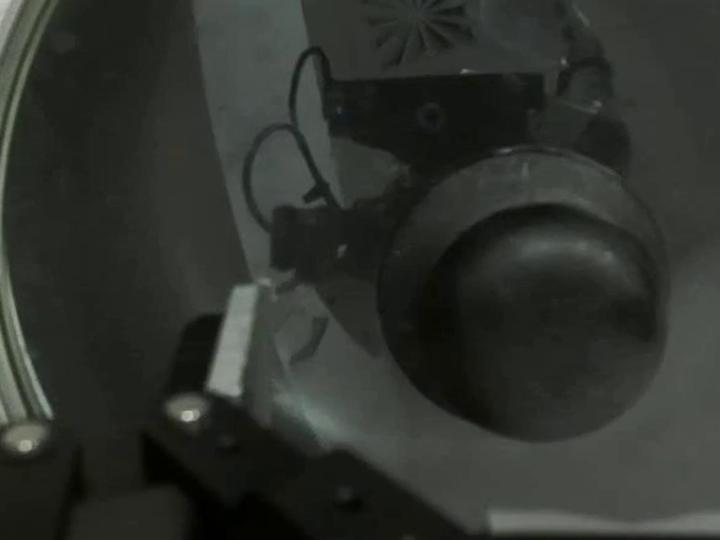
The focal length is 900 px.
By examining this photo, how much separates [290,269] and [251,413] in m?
0.12

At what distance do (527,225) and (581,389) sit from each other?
34 millimetres

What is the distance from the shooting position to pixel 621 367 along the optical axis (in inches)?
7.05

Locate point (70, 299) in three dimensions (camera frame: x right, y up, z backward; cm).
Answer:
(-7.6, -0.8, -23.5)

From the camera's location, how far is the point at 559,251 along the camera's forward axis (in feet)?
0.58

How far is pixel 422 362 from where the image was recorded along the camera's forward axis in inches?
7.44

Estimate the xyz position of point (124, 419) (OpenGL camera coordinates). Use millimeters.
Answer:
(-64, -40, -244)

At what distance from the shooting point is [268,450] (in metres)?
0.11

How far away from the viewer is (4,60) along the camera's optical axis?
8.22 inches

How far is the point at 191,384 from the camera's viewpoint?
0.13 meters

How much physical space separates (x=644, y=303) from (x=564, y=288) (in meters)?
0.02

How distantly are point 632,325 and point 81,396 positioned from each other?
5.62 inches

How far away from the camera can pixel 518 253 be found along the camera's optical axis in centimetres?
17.7

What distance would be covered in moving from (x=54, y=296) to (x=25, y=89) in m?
0.05

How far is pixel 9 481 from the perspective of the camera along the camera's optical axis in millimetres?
101

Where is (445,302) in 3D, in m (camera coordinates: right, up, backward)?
(0.017, -0.006, -0.183)

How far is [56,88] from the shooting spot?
0.22 meters
